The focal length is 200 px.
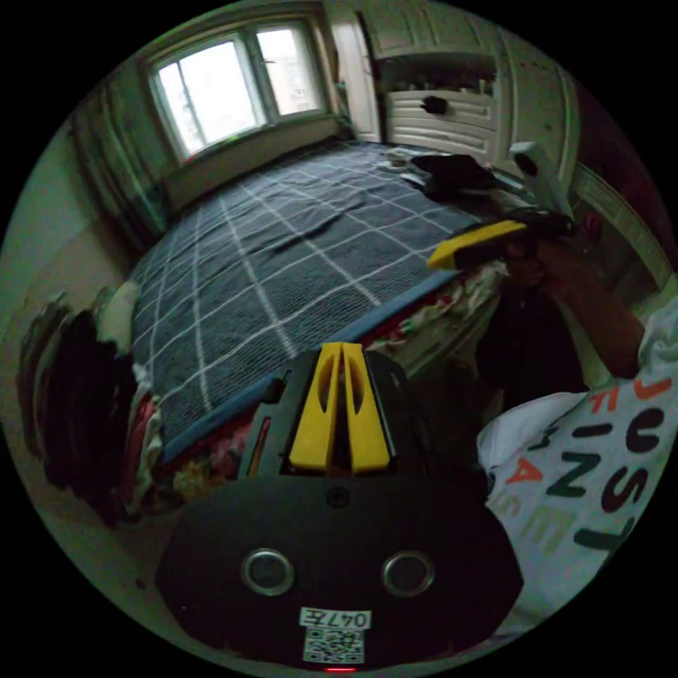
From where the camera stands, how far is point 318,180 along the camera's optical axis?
110.4cm

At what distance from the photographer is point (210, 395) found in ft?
1.373

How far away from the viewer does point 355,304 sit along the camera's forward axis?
49.3 cm

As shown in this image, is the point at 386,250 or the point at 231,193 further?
the point at 231,193

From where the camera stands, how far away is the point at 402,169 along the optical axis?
97.1 centimetres

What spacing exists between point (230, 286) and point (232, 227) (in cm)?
57.1

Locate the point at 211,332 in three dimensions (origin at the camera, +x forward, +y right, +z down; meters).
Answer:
(0.525, -0.396, -0.037)

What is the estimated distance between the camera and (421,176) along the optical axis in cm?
75.7

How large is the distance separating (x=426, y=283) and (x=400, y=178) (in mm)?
980

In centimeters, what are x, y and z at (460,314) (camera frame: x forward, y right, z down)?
(47.2, 31.4, -8.1)

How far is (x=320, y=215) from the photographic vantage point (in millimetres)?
791

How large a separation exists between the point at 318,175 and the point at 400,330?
1476 millimetres

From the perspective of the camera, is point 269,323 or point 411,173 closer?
point 269,323

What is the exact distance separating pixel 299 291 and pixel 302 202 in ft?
2.423

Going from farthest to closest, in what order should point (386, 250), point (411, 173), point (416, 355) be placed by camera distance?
point (411, 173), point (386, 250), point (416, 355)

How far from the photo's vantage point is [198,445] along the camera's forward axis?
36.4 cm

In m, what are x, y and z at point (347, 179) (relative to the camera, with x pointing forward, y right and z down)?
(1.034, 0.034, -1.085)

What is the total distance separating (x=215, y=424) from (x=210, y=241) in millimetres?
990

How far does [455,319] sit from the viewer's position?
46.9 centimetres

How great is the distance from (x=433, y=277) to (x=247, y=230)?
88.0cm

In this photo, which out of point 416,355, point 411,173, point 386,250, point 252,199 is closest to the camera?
point 416,355

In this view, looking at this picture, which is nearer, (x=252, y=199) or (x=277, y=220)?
(x=277, y=220)

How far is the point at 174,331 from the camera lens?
566 millimetres
